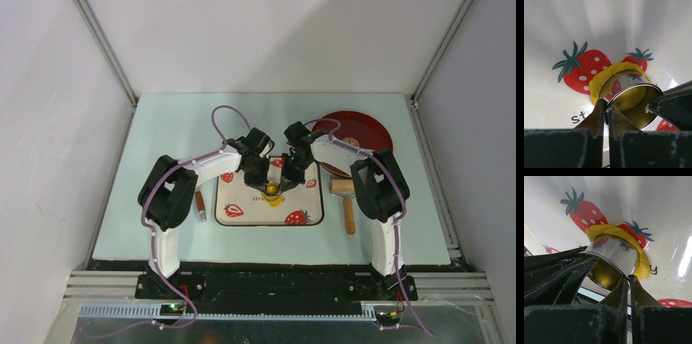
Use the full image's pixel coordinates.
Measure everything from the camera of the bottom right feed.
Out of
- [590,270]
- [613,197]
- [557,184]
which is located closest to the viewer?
[613,197]

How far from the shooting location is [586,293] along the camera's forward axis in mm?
384

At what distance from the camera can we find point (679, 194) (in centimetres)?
8.7

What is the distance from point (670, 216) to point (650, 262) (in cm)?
6.1

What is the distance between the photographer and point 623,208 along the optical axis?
0.392 feet

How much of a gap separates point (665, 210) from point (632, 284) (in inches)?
2.31

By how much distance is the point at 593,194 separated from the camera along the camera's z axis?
126 millimetres

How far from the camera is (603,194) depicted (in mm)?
120

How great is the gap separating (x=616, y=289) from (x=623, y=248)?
0.048m

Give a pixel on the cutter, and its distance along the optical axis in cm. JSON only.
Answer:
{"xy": [619, 257], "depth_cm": 13.2}

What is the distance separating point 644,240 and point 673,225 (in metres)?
0.032

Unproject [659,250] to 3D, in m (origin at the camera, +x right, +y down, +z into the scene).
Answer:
(0.047, -0.009, 0.133)

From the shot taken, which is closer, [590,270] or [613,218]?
[613,218]

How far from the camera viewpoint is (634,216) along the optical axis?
0.119 metres

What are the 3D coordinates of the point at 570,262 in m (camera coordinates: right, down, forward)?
(-0.032, 0.002, 0.140)

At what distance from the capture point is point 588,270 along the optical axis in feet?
0.531

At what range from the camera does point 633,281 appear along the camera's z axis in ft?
0.397

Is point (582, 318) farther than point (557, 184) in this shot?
No
